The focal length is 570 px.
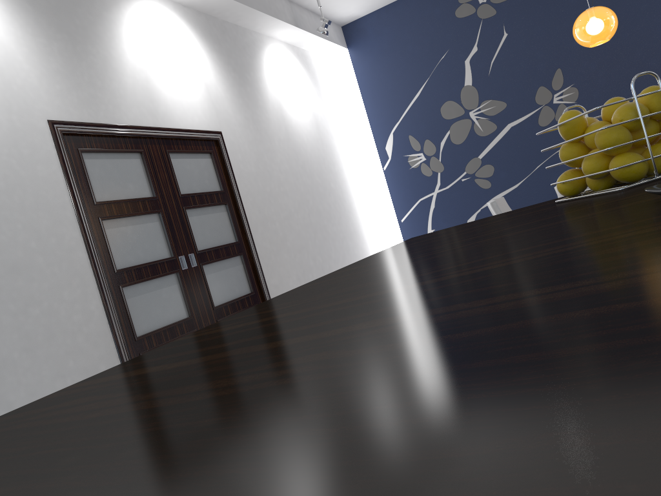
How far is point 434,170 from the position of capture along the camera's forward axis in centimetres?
725

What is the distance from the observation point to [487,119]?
22.6 ft

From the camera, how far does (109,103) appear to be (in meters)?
3.92

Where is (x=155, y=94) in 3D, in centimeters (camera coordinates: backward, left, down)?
(-436, 134, -117)

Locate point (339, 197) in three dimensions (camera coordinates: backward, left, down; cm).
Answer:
(-685, -10, -60)

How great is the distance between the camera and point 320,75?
727 cm

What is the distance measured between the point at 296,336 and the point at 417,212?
23.4ft

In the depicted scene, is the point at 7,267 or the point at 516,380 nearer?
the point at 516,380

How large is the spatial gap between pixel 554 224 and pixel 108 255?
11.0 ft

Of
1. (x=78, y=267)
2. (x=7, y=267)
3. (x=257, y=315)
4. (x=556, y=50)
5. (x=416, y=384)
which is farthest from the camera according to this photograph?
(x=556, y=50)

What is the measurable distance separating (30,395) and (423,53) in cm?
589

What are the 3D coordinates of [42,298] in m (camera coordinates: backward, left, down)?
(-3.12, 1.57, 0.28)

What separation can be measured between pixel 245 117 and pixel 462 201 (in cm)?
308

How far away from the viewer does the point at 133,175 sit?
401 centimetres

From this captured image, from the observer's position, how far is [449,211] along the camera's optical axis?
23.8 feet

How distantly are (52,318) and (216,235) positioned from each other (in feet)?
5.57

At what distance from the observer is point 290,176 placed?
5.91m

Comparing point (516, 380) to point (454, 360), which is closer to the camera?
point (516, 380)

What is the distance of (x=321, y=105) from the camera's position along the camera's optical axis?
23.2 feet

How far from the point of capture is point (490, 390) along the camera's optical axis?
188 mm

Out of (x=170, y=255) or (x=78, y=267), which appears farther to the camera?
(x=170, y=255)

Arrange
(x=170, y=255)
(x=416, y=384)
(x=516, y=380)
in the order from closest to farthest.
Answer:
(x=516, y=380) < (x=416, y=384) < (x=170, y=255)

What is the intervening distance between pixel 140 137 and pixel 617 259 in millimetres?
4170
